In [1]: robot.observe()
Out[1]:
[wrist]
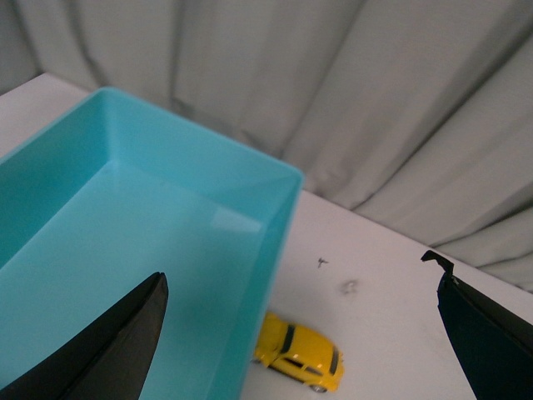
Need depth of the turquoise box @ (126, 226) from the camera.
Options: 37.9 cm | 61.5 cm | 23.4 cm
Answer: 37.9 cm
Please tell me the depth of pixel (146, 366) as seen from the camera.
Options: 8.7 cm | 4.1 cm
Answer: 8.7 cm
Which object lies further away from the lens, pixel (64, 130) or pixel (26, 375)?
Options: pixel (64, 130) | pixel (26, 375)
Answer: pixel (64, 130)
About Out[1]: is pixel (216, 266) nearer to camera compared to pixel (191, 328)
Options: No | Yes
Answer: No
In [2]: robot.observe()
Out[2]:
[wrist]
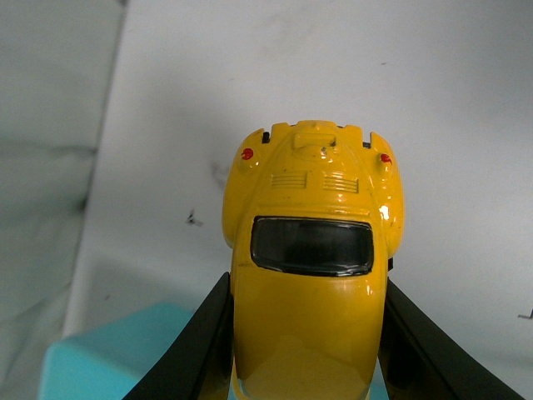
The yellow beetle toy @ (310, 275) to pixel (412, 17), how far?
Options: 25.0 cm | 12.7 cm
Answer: 25.0 cm
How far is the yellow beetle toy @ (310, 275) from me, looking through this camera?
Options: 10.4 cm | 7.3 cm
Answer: 7.3 cm
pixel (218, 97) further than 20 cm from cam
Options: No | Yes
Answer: Yes
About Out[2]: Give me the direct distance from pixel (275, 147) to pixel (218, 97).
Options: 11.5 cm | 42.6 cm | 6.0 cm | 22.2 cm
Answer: 22.2 cm
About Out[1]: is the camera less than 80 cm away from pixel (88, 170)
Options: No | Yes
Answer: Yes
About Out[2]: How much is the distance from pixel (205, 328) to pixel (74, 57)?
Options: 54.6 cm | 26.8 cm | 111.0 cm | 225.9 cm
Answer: 26.8 cm
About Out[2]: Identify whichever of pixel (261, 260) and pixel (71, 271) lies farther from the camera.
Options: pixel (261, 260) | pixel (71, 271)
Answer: pixel (71, 271)
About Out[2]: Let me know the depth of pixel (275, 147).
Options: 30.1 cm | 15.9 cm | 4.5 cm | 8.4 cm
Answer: 8.4 cm
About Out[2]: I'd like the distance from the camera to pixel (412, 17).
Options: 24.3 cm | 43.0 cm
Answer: 24.3 cm
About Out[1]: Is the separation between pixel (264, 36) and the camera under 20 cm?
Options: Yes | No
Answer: No
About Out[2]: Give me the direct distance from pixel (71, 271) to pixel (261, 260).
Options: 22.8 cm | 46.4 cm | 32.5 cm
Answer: 32.5 cm
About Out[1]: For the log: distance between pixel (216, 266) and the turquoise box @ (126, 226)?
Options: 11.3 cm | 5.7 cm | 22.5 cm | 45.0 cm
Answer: 11.3 cm
